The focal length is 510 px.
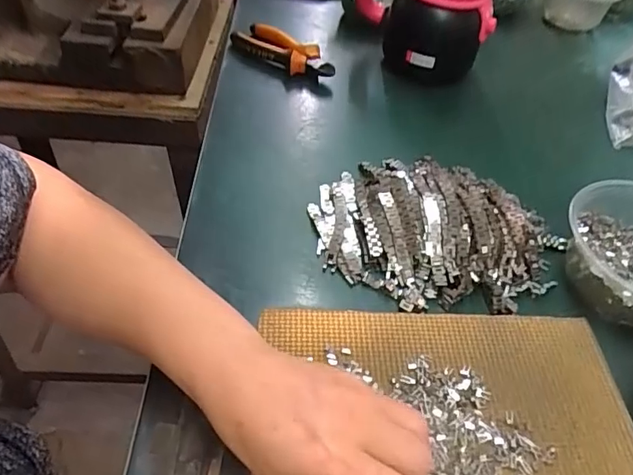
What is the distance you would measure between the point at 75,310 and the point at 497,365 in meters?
0.297

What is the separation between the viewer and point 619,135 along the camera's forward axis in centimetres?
58.5

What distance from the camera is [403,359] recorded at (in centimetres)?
37.5

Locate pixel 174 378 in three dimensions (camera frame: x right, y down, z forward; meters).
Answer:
(-0.085, 0.084, 0.305)

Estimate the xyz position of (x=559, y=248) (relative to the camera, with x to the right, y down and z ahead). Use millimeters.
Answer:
(226, 10, 476)

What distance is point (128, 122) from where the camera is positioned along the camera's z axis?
0.593 m

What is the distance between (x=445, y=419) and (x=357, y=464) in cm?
10.9

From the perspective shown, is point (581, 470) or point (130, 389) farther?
point (130, 389)

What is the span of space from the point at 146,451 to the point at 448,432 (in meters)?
0.196

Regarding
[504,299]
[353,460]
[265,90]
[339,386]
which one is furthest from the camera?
[265,90]

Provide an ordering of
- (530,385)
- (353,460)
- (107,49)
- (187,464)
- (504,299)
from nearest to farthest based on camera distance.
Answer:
(353,460)
(187,464)
(530,385)
(504,299)
(107,49)

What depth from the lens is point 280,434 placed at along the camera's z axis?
0.264m

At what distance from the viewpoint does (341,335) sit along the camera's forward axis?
1.254ft

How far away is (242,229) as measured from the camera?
467mm

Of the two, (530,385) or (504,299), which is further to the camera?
(504,299)

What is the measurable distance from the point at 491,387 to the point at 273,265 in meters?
0.195

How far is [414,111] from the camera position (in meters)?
0.699

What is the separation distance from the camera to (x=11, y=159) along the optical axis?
32.7cm

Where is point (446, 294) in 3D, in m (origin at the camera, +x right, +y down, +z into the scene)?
(0.106, 0.047, 0.417)

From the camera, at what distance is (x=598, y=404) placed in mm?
368

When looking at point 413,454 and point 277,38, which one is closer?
point 413,454

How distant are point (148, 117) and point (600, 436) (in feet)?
1.736

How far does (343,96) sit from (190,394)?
41.6 centimetres
